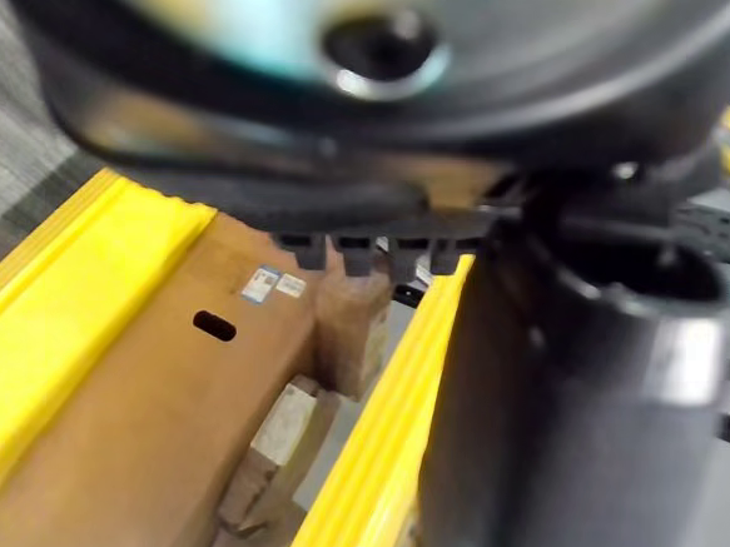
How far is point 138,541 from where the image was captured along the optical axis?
447mm

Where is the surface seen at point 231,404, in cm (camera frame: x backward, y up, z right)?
(-50.1, -17.9, -18.1)

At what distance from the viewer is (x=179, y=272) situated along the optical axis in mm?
630

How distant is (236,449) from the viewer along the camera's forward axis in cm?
47.5

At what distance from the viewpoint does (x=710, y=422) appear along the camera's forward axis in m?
0.046

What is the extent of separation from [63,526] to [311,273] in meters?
0.467

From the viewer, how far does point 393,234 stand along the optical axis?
0.079 metres

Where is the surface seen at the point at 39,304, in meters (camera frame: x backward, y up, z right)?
(-0.514, -0.043, -0.433)

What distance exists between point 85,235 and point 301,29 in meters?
0.623

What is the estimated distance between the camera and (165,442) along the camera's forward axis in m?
0.499

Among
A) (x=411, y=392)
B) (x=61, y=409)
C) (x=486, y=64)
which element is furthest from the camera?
(x=61, y=409)

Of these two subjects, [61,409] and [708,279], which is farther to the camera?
[61,409]

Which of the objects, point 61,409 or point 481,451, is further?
point 61,409

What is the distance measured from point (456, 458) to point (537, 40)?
6.5 cm

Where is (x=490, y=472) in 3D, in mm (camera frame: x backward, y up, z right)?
(-59, -33, 21)

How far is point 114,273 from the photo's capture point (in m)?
0.587

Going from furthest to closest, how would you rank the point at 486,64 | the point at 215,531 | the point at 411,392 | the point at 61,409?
1. the point at 61,409
2. the point at 215,531
3. the point at 411,392
4. the point at 486,64

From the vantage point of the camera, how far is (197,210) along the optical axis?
65.3cm

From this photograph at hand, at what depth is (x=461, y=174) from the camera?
51 mm

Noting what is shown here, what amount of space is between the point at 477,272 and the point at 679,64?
0.035 metres

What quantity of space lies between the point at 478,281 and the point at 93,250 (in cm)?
63.7

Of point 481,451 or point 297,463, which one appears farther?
point 297,463

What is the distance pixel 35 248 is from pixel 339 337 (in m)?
0.408
